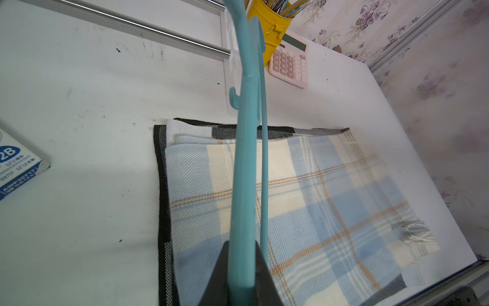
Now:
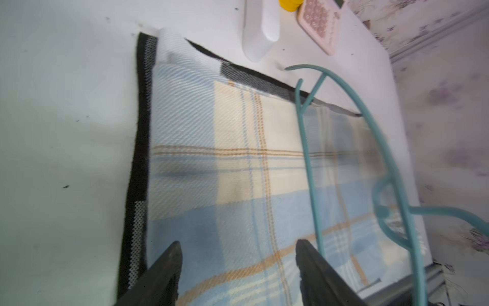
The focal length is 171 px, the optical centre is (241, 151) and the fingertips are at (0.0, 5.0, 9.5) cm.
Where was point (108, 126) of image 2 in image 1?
[141, 193]
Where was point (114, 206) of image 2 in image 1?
[150, 248]
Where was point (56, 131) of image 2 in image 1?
[110, 205]
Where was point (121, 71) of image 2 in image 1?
[145, 155]
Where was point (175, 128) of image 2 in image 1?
[183, 186]
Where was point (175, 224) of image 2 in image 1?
[192, 254]
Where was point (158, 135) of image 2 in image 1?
[173, 194]
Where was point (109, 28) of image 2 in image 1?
[135, 130]
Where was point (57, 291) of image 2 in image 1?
out of view
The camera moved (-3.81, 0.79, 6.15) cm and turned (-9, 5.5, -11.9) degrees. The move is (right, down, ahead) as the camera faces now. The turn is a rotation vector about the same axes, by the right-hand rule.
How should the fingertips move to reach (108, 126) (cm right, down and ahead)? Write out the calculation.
Same point in image 1: (141, 193)
Lens distortion: small, but non-square pixels can throw off triangulation
Depth by eye ≈ 14.6 cm
Right of the camera ≈ -11.3 cm
Down from the camera ≈ -1.9 cm
Offset = (right, down, depth) − fingertips = (-11.3, -1.9, 14.6) − (0.0, 5.0, 9.5) = (-11.3, -6.9, 5.1) cm
Between the fingers? no
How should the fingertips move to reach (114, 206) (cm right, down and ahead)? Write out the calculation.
Same point in image 1: (150, 248)
Lens distortion: small
Corrected for the turn = (150, 248) rotated by (9, -5.5, 11.9) degrees = (119, 198)
Disparity in y = 198 − 206 = -8 px, too small to triangulate
Depth by eye ≈ 13.9 cm
Right of the camera ≈ -10.3 cm
Down from the camera ≈ 4.2 cm
Offset = (right, down, depth) − fingertips = (-10.3, 4.2, 13.9) − (0.0, 5.0, 9.5) = (-10.3, -0.8, 4.4) cm
Between the fingers? no
